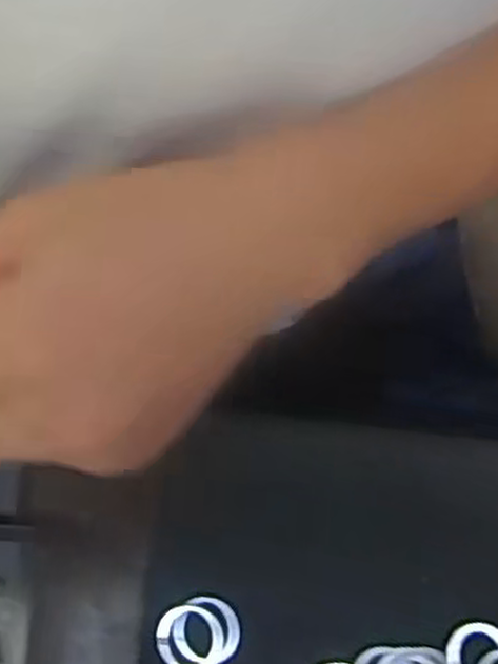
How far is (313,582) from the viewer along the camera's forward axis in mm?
338

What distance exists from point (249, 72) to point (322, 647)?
0.223 meters

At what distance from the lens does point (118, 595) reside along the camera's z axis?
0.978 ft

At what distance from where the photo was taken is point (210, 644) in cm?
32.1

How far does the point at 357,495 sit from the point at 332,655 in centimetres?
6.2

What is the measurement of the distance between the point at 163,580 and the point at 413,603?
0.333 feet

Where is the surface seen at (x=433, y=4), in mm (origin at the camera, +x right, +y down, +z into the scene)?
(60, -109, 257)

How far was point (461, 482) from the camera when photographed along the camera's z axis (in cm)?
36.2

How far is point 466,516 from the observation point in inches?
14.10

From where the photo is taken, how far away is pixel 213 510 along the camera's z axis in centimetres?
33.5

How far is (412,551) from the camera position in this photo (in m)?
0.352

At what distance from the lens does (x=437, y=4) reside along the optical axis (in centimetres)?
25.8

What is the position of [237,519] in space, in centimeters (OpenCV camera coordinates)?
(-0.7, 7.5, 33.7)

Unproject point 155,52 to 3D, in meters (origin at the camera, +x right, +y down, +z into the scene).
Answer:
(-0.031, -0.094, 0.248)

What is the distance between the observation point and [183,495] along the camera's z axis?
33.2cm
